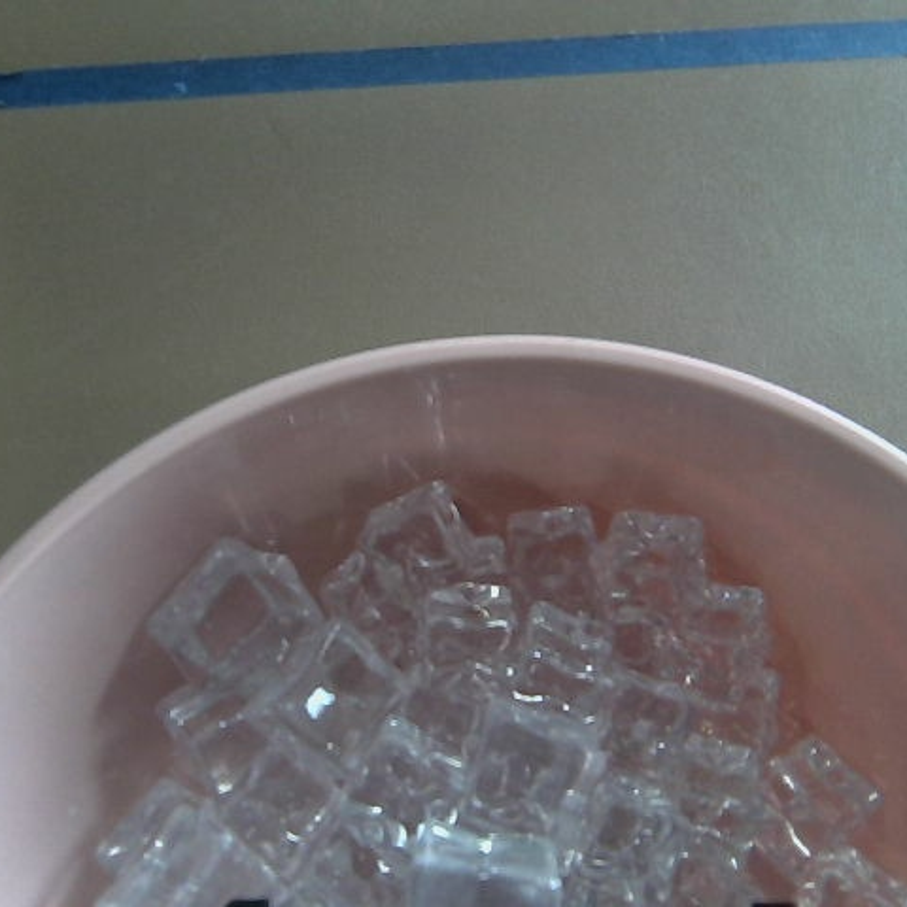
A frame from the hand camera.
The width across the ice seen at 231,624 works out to 3.2 cm.
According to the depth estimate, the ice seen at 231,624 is 18.1 cm from the camera.
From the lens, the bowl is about 15.3 cm away.
